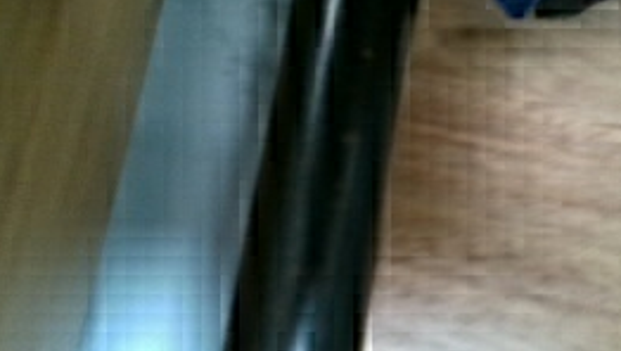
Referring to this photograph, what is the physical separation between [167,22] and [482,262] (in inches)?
4.17

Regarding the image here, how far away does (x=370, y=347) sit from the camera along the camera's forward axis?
0.179 metres

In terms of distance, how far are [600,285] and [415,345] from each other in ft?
0.167

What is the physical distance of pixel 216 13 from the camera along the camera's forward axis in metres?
0.203

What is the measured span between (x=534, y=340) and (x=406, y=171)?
0.054 metres

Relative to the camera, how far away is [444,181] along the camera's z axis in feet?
0.618

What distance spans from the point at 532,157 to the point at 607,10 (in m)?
0.050

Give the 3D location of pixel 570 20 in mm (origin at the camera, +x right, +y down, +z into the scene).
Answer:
(73, -44, 200)

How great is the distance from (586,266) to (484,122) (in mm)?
46

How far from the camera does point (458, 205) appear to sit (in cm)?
18.7

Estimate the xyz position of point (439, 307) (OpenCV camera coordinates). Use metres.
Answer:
(0.032, 0.033, 0.181)

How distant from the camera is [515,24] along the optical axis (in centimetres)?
19.9

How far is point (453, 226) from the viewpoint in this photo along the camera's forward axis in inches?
7.31

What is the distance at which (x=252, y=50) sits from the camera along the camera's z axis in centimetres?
20.1

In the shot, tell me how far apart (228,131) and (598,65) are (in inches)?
4.05

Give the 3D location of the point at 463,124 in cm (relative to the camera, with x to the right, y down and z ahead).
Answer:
(4.1, -1.4, 19.2)

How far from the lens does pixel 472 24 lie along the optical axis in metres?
0.199

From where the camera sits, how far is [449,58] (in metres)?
0.197
